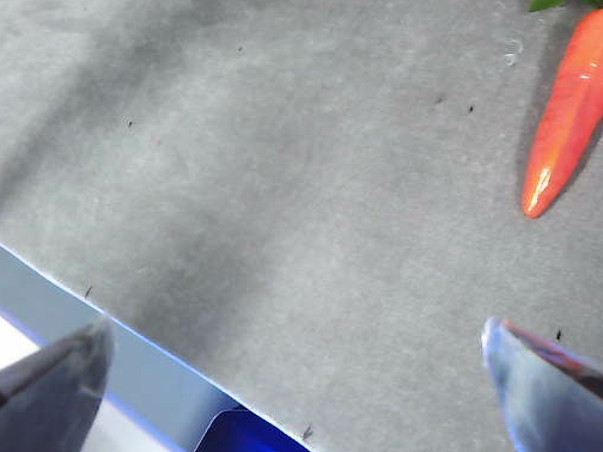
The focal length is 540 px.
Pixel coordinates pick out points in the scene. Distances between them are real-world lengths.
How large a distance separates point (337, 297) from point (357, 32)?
222 mm

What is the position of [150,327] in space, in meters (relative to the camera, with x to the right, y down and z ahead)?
(-0.115, 0.077, 0.410)

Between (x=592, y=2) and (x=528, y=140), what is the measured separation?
0.106 m

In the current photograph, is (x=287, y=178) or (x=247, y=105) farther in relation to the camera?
(x=247, y=105)

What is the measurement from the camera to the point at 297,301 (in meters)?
0.376

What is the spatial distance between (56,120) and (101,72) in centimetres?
6.4

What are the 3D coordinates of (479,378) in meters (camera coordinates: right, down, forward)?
(0.105, 0.090, 0.319)

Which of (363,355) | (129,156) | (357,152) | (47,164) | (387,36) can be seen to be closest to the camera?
(363,355)

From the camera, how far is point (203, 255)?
417mm

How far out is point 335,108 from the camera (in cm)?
42.3

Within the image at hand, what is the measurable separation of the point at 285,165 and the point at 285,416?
0.185 meters

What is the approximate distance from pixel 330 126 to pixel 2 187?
1.079 ft

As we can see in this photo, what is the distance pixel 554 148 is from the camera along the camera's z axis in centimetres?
32.9

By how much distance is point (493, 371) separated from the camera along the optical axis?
128 millimetres

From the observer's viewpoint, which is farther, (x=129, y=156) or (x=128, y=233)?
(x=129, y=156)

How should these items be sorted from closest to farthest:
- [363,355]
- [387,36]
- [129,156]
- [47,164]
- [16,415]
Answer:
[16,415] < [363,355] < [387,36] < [129,156] < [47,164]

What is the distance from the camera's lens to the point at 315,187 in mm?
404

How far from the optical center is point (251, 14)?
1.618ft

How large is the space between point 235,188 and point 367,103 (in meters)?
0.123

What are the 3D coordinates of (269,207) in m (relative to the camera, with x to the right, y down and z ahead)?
(-0.024, -0.014, 0.411)

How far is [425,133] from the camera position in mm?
389

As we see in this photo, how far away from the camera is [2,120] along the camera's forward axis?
1.838 feet

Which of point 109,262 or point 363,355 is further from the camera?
point 109,262
